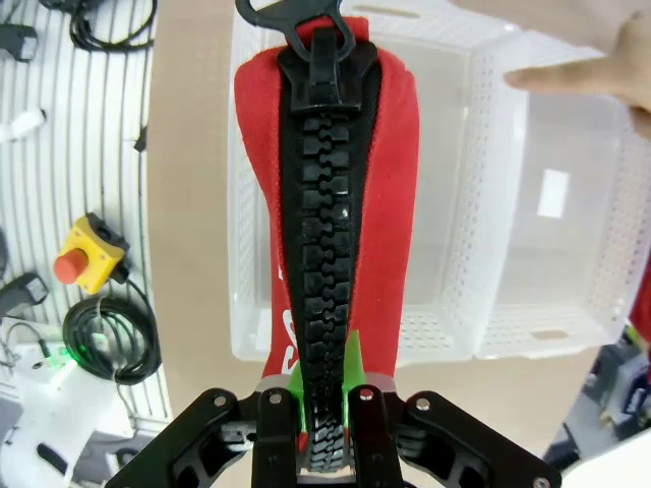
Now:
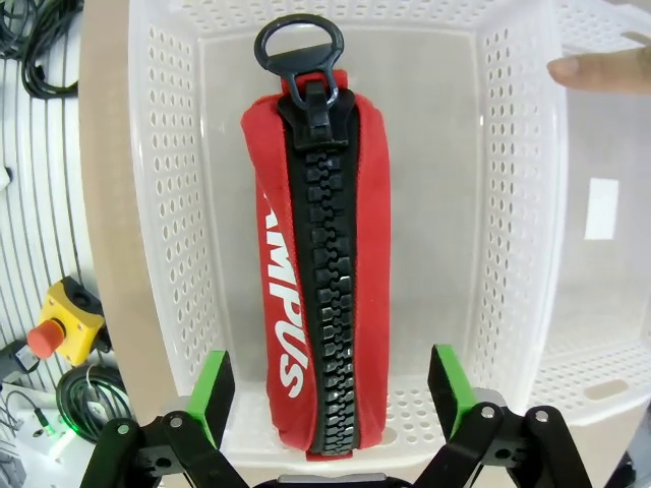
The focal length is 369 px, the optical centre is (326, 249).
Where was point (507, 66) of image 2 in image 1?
[489, 81]
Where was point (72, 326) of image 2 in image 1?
[96, 257]
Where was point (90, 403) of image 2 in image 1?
[94, 334]
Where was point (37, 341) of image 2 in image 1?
[64, 267]
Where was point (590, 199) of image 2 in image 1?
[543, 185]
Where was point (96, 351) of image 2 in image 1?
[109, 283]
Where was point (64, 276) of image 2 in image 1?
[87, 212]
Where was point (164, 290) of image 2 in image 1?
[232, 209]
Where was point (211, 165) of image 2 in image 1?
hidden
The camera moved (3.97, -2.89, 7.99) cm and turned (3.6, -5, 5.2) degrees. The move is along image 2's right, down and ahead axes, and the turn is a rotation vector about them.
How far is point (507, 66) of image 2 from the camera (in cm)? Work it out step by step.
Same point in image 1: (489, 81)
Lens distortion: too large to triangulate
Depth: about 18.5 cm
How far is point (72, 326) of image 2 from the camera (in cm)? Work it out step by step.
Same point in image 1: (96, 257)
Lens distortion: too large to triangulate
Depth: about 34.8 cm
